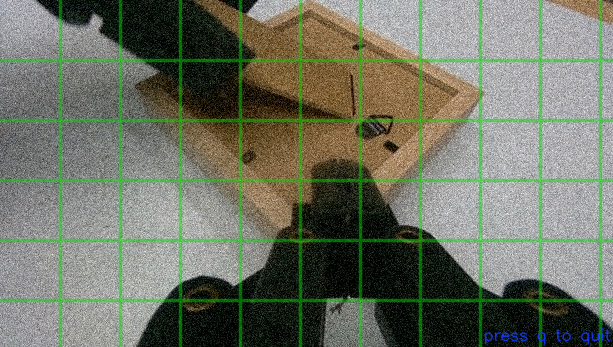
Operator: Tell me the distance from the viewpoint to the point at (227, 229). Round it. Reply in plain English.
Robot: 14 cm.
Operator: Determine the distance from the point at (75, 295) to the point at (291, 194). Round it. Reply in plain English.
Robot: approx 9 cm
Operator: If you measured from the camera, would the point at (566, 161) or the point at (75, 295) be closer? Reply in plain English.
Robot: The point at (75, 295) is nearer.
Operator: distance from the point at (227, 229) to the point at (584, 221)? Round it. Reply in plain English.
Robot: ~17 cm
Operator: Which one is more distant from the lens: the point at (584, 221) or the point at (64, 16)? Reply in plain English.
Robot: The point at (584, 221) is farther.
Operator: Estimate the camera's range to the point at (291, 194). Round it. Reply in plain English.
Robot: The point at (291, 194) sits about 12 cm away.
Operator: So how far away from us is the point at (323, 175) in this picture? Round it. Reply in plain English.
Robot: The point at (323, 175) sits about 9 cm away.
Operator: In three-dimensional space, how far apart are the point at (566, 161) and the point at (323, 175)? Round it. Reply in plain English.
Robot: It comes to 16 cm.
